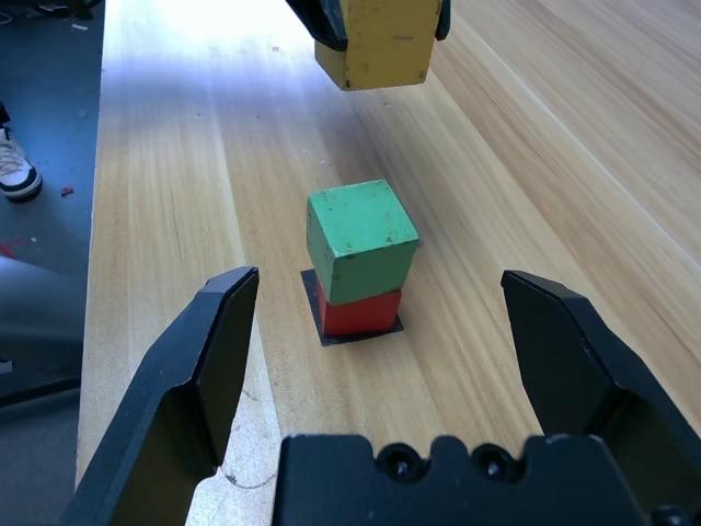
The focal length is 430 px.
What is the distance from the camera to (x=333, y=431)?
206 millimetres

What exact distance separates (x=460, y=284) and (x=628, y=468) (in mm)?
189

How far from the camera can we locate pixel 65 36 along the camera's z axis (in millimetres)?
1832

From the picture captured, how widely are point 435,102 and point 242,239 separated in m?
0.233

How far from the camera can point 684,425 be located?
75mm

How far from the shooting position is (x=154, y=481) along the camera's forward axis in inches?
2.71

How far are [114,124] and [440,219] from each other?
0.844 feet

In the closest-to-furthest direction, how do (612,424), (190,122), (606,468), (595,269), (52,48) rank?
(606,468) < (612,424) < (595,269) < (190,122) < (52,48)

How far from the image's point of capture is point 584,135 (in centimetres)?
38.3

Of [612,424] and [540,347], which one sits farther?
[540,347]

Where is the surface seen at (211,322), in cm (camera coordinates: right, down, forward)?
(-2.9, 1.3, 9.3)

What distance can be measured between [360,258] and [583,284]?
0.171 m

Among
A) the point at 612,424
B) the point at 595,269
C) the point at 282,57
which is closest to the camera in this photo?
the point at 612,424

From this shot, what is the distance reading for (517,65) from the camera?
454mm

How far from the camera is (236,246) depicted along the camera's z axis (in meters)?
0.270

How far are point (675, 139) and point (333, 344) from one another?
0.375 metres

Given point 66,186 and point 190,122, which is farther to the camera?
point 66,186

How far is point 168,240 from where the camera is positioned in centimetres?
26.8

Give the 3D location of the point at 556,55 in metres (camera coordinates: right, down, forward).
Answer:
(0.236, -0.230, 0.474)

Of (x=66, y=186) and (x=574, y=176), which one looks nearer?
(x=574, y=176)

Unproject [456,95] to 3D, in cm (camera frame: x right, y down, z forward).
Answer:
(10.5, -15.8, 40.6)

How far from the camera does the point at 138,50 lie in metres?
0.395

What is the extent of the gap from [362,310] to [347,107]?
22.0cm
